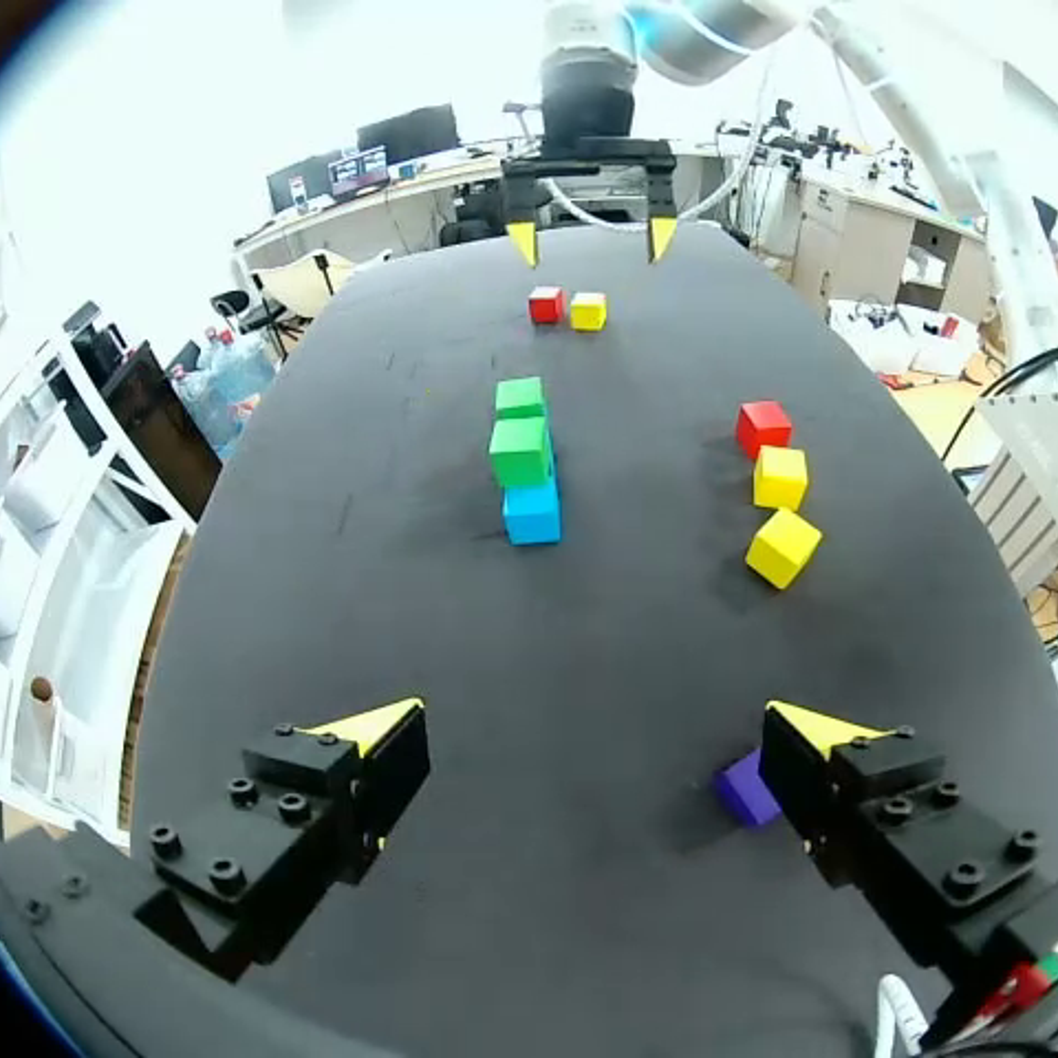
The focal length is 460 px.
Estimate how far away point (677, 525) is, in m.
0.294
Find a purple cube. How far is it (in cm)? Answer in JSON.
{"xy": [739, 783], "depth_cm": 17.3}
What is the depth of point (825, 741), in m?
0.080
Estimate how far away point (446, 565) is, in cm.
28.5
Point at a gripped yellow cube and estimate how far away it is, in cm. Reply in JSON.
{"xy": [587, 307], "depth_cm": 42.9}
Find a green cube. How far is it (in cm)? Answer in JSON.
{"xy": [519, 450], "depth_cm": 25.6}
